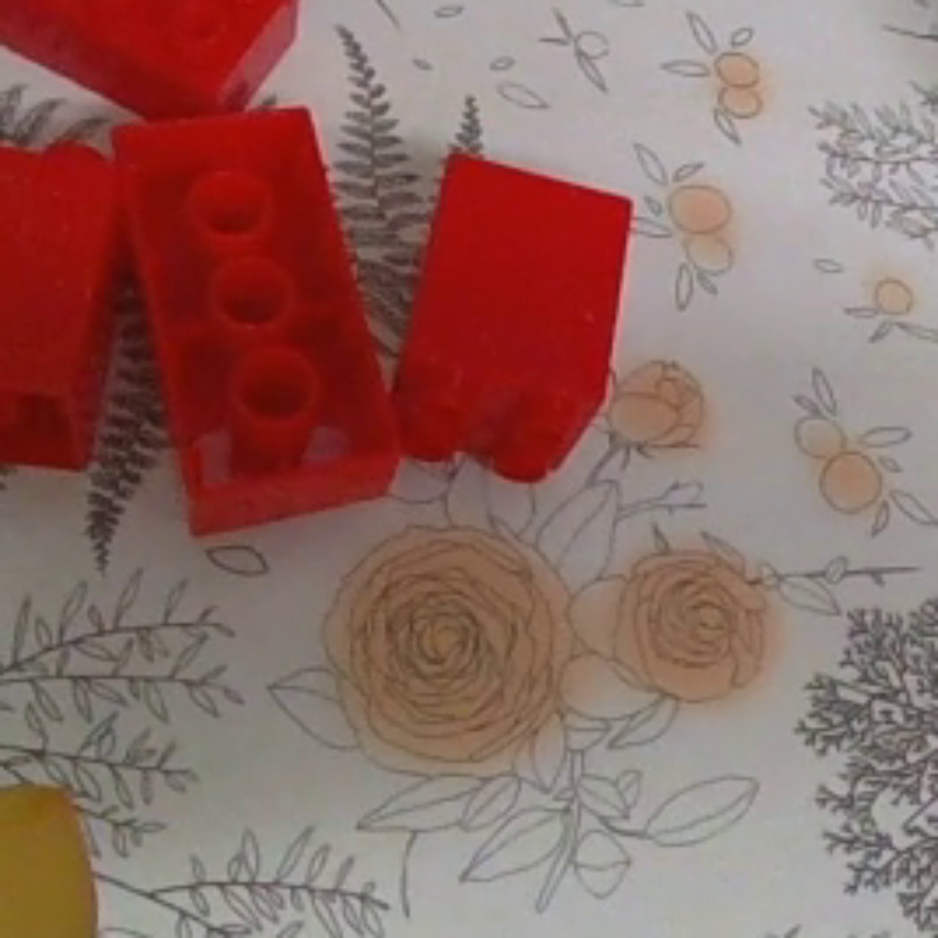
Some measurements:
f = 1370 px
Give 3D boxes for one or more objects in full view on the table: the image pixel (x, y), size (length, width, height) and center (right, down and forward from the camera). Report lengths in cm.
1. red toy brick: [516, 313]; [4.4, 3.1, 3.2]; [0.5, -2.2, 22.8] cm

